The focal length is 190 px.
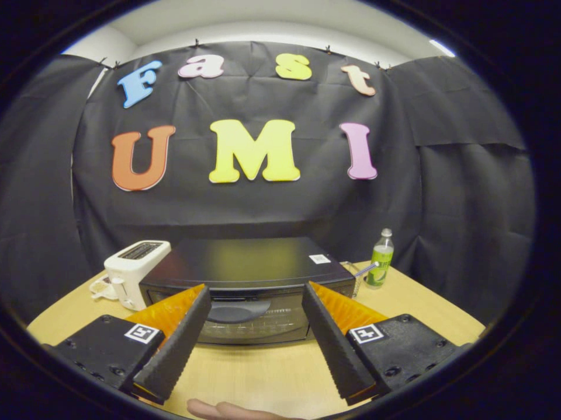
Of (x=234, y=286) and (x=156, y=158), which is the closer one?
(x=234, y=286)

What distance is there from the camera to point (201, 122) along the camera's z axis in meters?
0.63

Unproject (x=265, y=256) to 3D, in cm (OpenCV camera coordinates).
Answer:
(-2.6, 9.5, 32.8)

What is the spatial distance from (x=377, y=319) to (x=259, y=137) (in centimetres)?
73.8

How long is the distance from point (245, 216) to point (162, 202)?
0.32m

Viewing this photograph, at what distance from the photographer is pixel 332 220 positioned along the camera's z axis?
0.73 metres

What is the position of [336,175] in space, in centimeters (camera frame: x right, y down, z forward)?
(22.6, -15.6, 72.2)

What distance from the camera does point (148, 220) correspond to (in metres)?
0.57

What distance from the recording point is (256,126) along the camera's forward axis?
0.69 m

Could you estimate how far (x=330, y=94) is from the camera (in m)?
0.74

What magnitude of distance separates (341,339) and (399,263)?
39.11 inches

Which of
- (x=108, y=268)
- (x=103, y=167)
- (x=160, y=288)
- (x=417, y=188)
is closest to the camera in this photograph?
(x=160, y=288)

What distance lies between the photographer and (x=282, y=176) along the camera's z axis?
695mm

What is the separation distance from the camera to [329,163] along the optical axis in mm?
723

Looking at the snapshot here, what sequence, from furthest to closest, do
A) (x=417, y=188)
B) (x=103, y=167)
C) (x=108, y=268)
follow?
(x=417, y=188)
(x=103, y=167)
(x=108, y=268)

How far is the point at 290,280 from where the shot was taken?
0.24 meters

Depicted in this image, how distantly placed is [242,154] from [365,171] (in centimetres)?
51.3

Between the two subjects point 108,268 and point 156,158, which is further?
point 156,158

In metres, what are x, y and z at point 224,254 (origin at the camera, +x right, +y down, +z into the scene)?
(-0.104, 0.095, 0.333)

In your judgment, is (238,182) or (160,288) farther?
(238,182)

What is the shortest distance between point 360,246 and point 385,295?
0.38 meters

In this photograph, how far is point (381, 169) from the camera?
0.77 metres

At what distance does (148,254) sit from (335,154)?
763 millimetres
